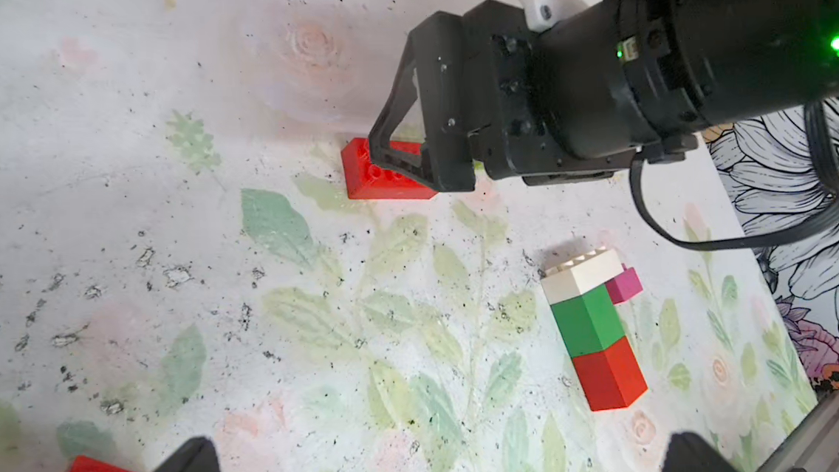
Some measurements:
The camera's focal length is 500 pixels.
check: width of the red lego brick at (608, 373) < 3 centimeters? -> No
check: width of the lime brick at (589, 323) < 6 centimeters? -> Yes
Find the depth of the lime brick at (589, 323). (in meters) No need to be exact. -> ~0.36 meters
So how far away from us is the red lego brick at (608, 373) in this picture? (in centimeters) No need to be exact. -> ~35 centimeters
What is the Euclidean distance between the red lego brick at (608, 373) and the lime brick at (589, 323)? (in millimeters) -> ~34 millimeters
